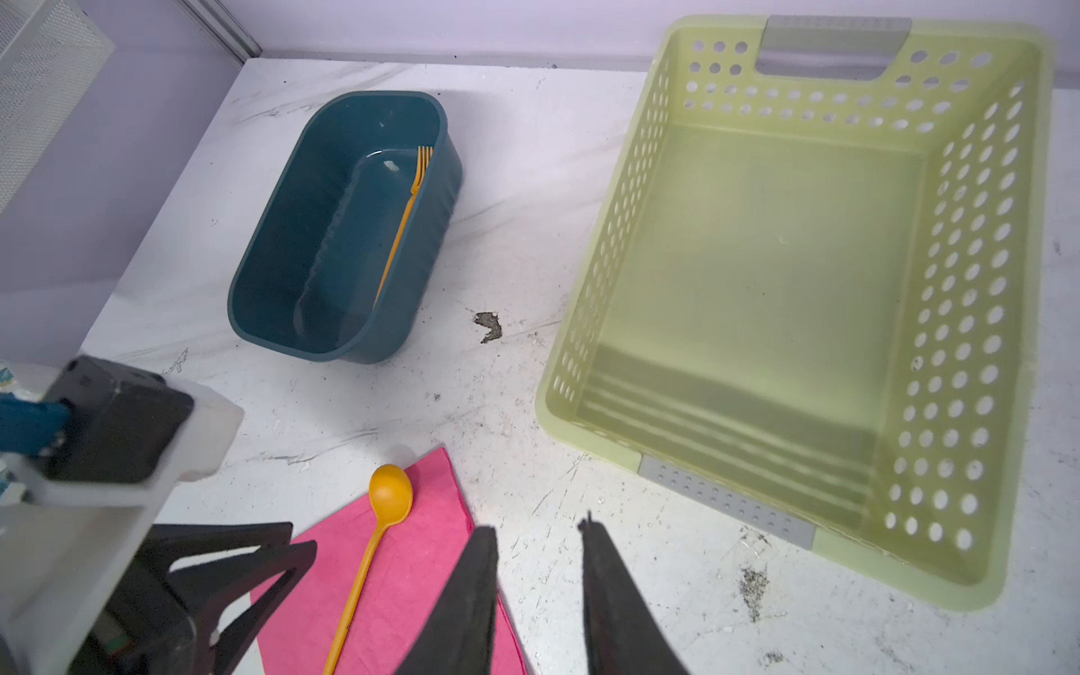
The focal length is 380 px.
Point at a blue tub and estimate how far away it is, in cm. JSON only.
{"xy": [305, 310], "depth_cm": 38.8}
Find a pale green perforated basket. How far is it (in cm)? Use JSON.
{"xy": [793, 355], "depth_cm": 26.5}
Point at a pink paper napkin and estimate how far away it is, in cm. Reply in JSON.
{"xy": [422, 547], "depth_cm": 29.1}
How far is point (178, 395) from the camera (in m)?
0.135
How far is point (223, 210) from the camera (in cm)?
48.0
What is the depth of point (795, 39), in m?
0.253
